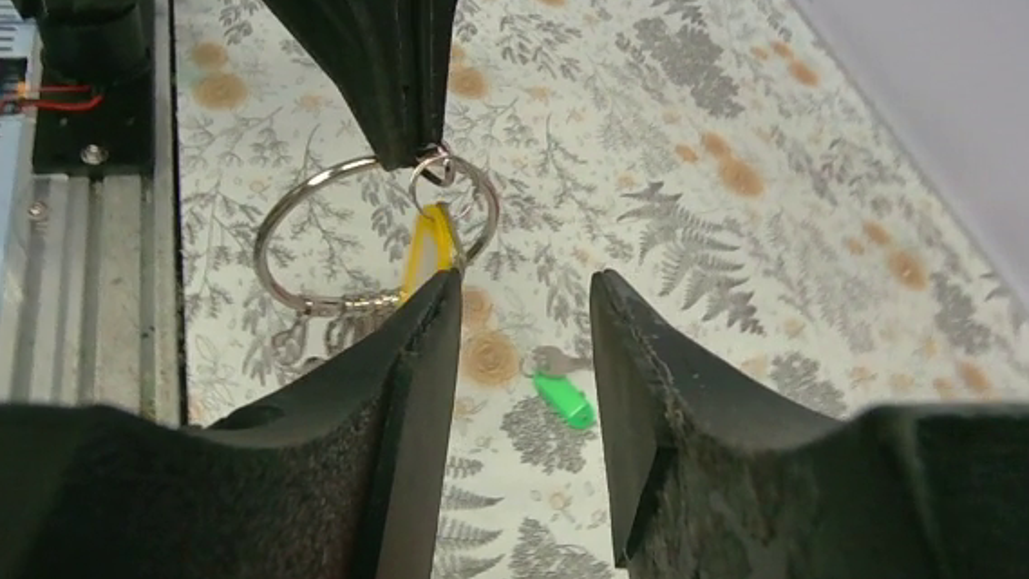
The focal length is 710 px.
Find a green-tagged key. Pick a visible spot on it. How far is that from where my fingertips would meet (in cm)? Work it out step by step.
Where the fingertips would meet: at (527, 283), depth ≈ 14.9 cm
Green-tagged key: at (563, 395), depth ≈ 45.9 cm
Forward = object depth - fingertip depth = 45.9 - 14.9 = 31.0 cm
Right of the fingertips ≈ 2.2 cm
Down from the fingertips ≈ 11.2 cm
Total distance = sqrt(forward^2 + right^2 + down^2) = sqrt(31.0^2 + 2.2^2 + 11.2^2) = 33.0 cm
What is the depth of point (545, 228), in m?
0.546
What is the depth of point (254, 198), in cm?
48.9
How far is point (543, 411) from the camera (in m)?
0.453
